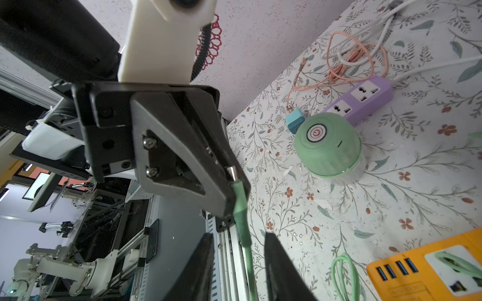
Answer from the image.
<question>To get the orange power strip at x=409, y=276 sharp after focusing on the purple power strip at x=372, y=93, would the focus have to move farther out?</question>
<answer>no</answer>
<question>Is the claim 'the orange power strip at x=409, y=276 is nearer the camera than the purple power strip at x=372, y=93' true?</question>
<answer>yes</answer>
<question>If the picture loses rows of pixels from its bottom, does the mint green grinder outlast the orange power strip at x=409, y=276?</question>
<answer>yes</answer>
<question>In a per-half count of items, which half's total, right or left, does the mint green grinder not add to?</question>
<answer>left</answer>
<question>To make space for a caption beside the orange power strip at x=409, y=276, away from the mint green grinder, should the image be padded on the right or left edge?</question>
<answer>right</answer>
